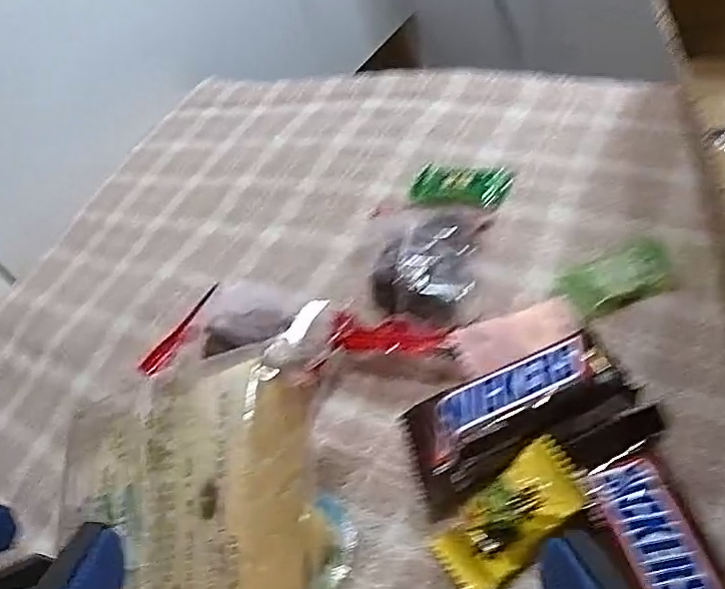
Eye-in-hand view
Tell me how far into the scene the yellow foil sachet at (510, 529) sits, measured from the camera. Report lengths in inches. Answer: 6.4 in.
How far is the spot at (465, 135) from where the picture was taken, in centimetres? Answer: 31.9 cm.
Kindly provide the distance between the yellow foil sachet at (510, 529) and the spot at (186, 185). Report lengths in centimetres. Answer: 30.8 cm.
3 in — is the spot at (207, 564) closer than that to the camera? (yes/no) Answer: No.
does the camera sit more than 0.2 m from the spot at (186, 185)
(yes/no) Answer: Yes.
